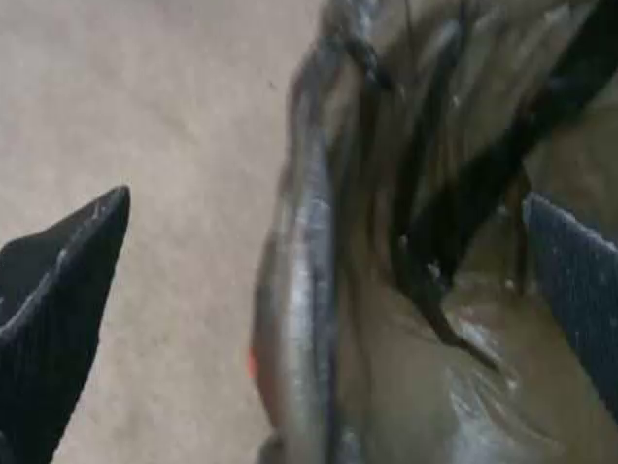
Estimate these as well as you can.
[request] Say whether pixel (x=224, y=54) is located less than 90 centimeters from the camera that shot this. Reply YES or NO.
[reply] YES.
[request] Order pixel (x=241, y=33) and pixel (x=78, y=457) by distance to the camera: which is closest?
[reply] Pixel (x=78, y=457).
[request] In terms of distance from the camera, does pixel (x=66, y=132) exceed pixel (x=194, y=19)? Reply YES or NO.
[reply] NO.
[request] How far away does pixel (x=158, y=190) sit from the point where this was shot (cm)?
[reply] 40.7 centimeters.
